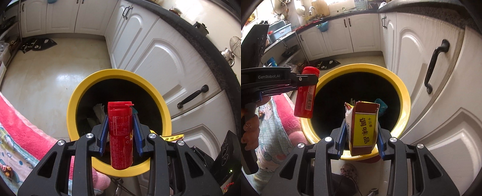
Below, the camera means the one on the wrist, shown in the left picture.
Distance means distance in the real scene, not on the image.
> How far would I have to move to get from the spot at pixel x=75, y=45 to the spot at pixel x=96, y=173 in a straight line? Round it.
1.26 metres
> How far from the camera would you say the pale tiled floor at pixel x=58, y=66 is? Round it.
0.75 metres
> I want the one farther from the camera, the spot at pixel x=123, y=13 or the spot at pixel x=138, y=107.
the spot at pixel x=123, y=13
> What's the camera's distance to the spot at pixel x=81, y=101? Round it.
0.20 metres
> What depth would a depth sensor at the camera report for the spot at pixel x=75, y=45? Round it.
0.96 metres
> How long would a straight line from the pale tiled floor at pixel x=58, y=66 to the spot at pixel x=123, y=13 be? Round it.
0.79 metres
